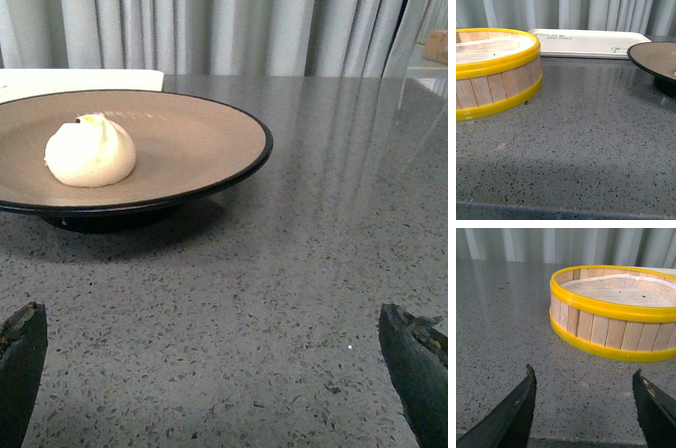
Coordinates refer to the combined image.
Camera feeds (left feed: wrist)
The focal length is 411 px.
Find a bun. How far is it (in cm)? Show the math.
Location: (89, 151)
Opposite edges: (45, 150), (136, 150)
Size in the image = 136 - 45 = 91 px
True size ≈ 5.7 cm
Distance from the camera = focal length * true size / size in the image = 411 * 5.7 / 91 = 25.7 cm
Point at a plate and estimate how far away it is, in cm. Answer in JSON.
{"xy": [190, 136], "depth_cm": 32.4}
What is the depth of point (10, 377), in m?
0.081
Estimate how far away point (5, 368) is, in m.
0.079
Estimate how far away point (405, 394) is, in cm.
9.0
